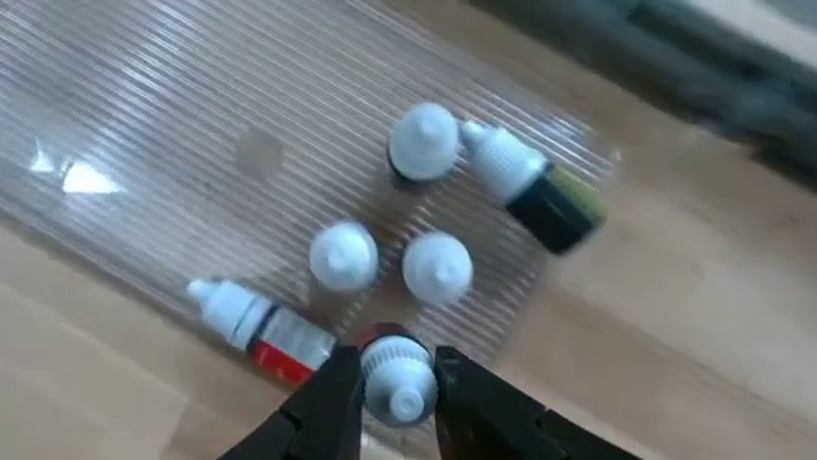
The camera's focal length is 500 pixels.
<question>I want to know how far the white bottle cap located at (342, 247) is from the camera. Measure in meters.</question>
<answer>0.137 m.</answer>
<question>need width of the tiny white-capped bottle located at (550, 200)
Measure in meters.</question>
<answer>0.016 m.</answer>
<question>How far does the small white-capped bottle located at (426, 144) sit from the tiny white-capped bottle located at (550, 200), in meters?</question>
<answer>0.036 m.</answer>
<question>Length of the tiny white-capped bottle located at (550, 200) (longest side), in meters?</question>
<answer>0.046 m.</answer>
